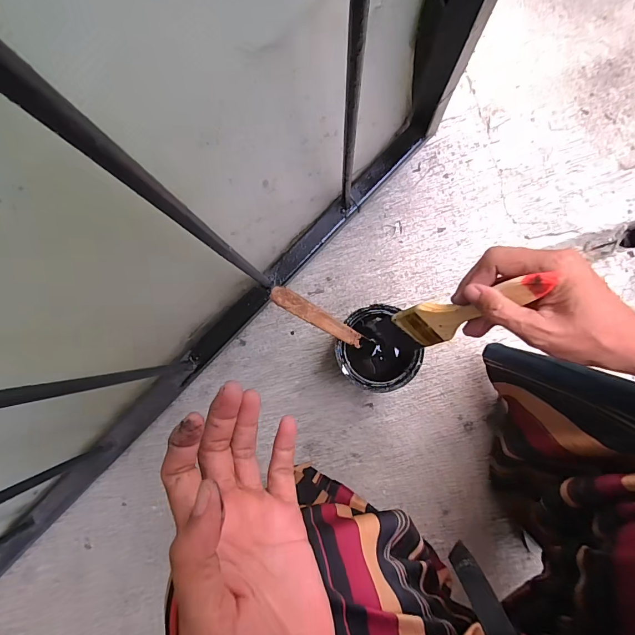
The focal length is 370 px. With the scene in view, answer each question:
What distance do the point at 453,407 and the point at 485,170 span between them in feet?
1.224

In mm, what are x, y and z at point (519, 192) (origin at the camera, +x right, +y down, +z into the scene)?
(315, -195, 578)

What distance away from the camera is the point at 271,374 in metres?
0.576

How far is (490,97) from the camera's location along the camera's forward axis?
0.590m

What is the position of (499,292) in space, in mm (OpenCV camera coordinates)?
(130, -18, 264)

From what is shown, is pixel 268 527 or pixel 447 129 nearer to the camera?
pixel 268 527

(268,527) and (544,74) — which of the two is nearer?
(268,527)

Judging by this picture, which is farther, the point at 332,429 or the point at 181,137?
the point at 332,429

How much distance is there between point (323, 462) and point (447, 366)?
0.239 m

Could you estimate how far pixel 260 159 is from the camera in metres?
0.342

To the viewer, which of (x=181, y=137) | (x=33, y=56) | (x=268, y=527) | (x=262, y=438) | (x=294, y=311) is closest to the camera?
(x=33, y=56)

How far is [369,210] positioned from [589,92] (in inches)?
15.41

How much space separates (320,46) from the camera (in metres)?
0.285

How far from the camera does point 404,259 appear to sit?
1.891ft

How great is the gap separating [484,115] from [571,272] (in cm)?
46.4

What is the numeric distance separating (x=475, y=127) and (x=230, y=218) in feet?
1.463

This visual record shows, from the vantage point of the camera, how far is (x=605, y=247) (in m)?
0.576

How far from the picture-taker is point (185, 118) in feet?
0.770

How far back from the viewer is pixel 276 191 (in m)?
0.406

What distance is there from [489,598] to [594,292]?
0.899ft

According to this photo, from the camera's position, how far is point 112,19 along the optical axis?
0.584 feet

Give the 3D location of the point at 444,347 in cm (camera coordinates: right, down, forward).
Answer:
(19.4, 4.5, 56.4)

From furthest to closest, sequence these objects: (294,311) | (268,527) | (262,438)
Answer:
1. (262,438)
2. (294,311)
3. (268,527)
